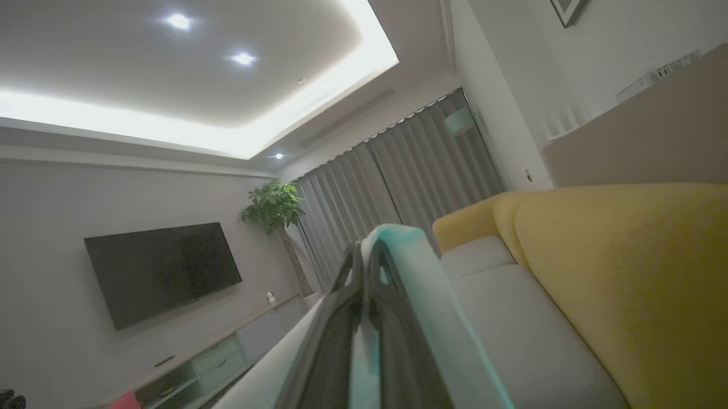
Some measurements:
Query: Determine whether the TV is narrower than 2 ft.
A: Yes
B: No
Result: B
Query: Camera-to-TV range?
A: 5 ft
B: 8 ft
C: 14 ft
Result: B
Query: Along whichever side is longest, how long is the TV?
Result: 4 ft
